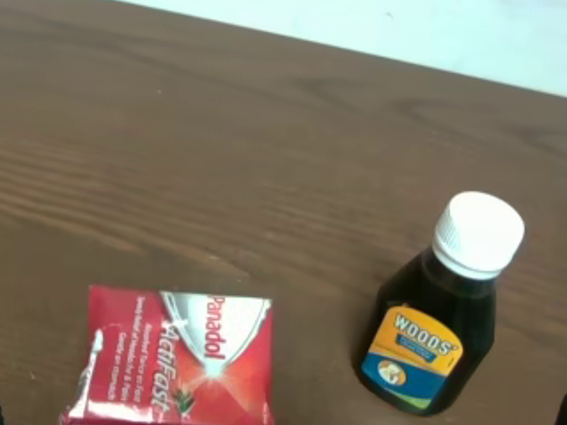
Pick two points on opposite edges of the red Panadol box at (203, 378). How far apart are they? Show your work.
Physical size ≈ 7.7 cm
Edges: (82, 373), (270, 381)
Size in the image = √((270 − 82)² + (381 − 373)²) = 188 px
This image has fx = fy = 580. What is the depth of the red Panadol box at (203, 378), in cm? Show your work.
Distance = focal length × physical size ÷ size in the image = 580 × 7.7 ÷ 188 = 23.8 cm
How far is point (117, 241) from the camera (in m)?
0.338
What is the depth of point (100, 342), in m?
0.241
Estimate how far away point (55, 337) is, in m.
0.283
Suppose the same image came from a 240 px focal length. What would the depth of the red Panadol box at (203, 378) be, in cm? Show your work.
Distance = focal length × physical size ÷ size in the image = 240 × 7.7 ÷ 188 = 9.8 cm
